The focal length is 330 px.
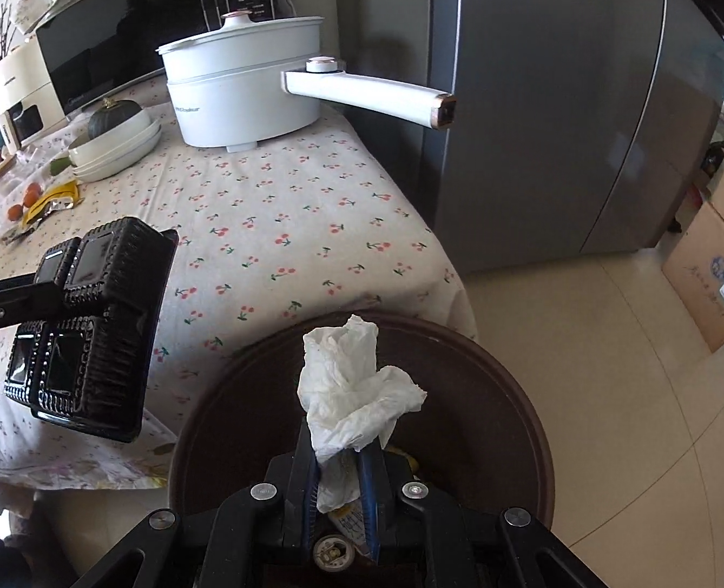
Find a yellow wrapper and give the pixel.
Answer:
(58, 193)

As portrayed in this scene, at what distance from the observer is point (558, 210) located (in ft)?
1.736

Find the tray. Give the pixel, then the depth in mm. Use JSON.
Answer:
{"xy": [104, 330], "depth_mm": 111}

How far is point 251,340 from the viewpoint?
21.3cm

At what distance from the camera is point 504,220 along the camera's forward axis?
1.699 ft

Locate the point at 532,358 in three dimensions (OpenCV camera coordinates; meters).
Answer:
(0.307, 0.106, 0.535)

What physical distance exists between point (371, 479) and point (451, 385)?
19.7cm

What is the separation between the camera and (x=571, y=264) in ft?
2.281

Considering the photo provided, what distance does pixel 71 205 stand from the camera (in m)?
0.361

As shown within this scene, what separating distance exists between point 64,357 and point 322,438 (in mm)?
124

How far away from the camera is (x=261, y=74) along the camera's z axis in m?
0.328

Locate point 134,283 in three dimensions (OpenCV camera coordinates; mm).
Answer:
(-105, -9, 129)

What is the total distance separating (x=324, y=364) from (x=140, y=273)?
10.1 cm

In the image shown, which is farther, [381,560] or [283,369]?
[283,369]

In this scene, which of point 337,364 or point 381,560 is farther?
point 337,364

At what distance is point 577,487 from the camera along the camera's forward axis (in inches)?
15.36

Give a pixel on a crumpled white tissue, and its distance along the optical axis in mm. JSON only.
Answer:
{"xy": [353, 390], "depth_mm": 108}

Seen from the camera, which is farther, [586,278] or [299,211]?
[586,278]

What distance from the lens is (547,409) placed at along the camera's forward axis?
1.564 feet

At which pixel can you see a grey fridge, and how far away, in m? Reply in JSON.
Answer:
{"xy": [580, 125], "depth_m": 0.391}

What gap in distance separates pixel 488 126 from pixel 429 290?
28.1 centimetres
